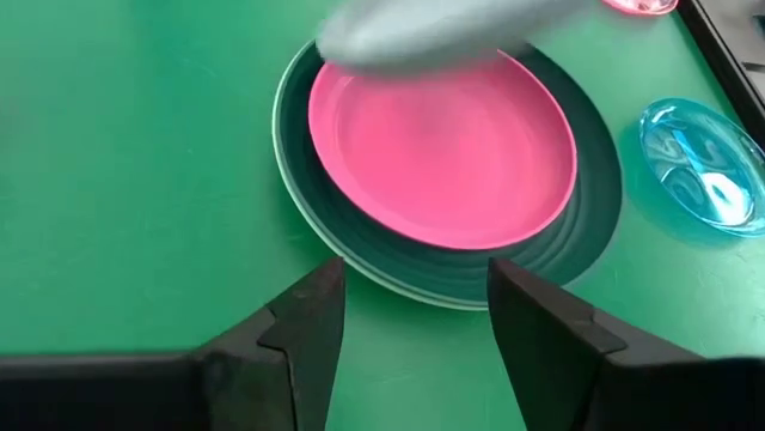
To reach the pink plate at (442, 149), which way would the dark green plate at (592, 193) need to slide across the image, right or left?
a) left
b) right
a)
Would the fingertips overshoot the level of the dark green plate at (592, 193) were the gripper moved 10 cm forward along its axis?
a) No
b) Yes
a)
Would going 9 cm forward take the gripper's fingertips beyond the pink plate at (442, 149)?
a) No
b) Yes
a)
